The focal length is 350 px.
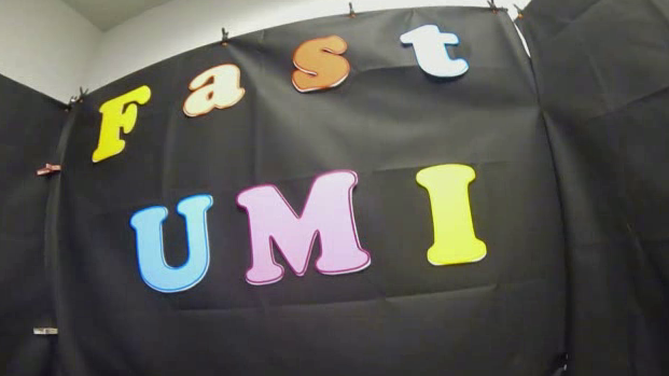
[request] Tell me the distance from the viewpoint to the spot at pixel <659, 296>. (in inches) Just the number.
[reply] 19.4
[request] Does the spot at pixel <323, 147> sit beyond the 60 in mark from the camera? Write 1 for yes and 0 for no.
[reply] 0
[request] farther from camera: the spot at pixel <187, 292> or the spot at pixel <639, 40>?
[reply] spot at pixel <187, 292>
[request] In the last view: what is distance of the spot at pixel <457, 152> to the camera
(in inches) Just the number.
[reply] 38.5
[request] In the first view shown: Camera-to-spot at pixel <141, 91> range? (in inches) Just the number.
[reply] 50.4
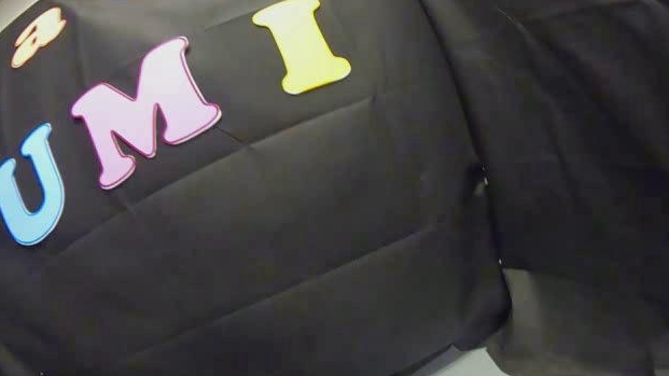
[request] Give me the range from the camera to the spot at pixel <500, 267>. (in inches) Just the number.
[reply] 38.4
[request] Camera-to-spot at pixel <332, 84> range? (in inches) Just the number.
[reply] 32.0
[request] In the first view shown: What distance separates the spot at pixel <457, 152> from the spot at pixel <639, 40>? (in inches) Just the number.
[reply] 26.1
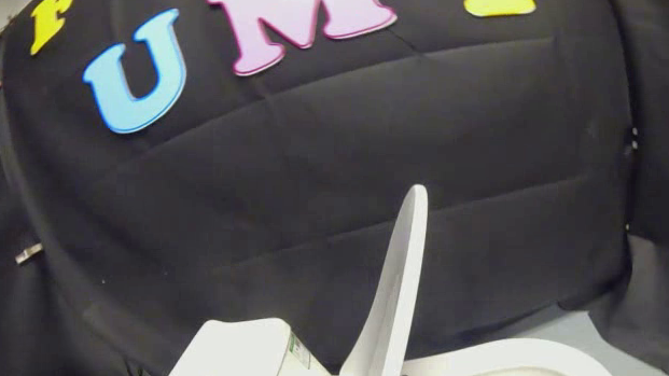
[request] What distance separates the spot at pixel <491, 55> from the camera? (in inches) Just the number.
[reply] 25.7
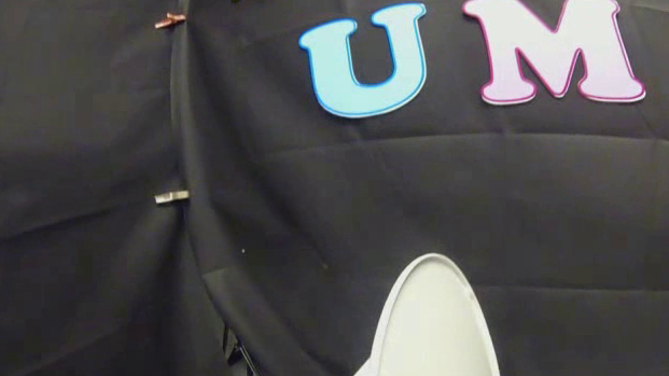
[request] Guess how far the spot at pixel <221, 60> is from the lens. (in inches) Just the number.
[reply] 37.1
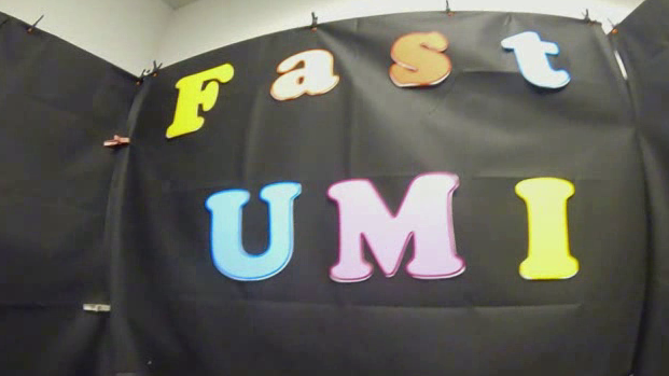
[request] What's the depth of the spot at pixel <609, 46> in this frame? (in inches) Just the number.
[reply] 37.0
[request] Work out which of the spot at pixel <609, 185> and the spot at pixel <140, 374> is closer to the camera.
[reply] spot at pixel <609, 185>
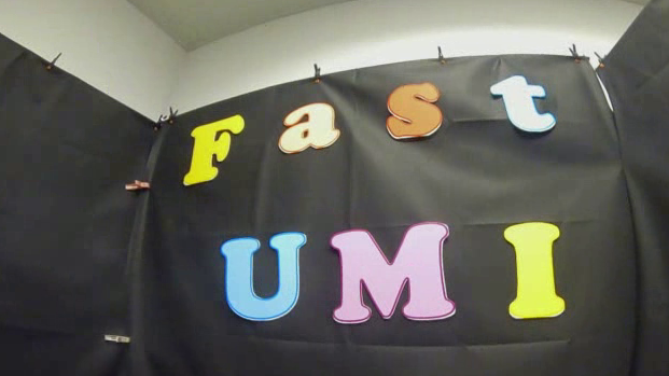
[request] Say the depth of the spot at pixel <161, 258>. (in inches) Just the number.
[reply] 48.6
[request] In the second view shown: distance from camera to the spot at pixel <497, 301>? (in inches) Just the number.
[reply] 38.6
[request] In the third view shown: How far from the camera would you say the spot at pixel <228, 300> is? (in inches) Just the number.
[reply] 35.1
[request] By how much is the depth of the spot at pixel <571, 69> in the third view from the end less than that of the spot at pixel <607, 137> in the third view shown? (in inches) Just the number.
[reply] 4.4
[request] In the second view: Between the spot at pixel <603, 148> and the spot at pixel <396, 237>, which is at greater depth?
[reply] spot at pixel <396, 237>
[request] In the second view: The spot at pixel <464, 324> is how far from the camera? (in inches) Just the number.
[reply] 38.5
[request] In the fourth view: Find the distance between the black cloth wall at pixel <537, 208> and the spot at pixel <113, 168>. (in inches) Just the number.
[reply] 41.2
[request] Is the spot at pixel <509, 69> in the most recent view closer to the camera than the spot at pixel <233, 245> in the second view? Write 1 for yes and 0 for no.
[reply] 0
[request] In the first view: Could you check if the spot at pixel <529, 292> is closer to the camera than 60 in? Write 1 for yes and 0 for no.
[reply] 1
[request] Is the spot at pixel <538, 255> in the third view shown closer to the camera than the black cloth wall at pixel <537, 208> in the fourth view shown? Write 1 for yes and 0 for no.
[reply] 0
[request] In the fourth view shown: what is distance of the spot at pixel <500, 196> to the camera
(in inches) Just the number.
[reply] 26.4
